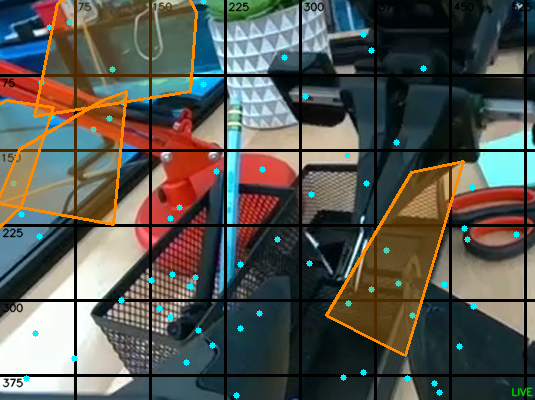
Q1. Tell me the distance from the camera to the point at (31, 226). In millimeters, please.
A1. 2458 mm

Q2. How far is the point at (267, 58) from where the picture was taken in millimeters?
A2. 518 mm

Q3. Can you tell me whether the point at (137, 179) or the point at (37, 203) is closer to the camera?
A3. the point at (137, 179)

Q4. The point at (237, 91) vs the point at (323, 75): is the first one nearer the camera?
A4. no

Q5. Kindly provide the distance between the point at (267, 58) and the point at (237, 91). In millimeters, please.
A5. 60 mm

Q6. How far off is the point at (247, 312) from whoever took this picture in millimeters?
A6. 85 mm

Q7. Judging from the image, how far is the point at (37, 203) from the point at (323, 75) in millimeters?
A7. 2731 mm

